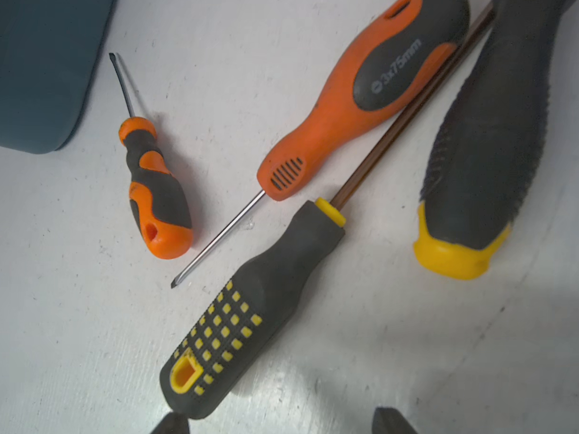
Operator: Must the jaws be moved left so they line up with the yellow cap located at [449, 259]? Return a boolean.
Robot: False
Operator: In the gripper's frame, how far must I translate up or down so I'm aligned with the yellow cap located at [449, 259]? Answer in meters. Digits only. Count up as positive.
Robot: 0.046
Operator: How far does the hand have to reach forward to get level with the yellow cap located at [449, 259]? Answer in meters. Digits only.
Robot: 0.012
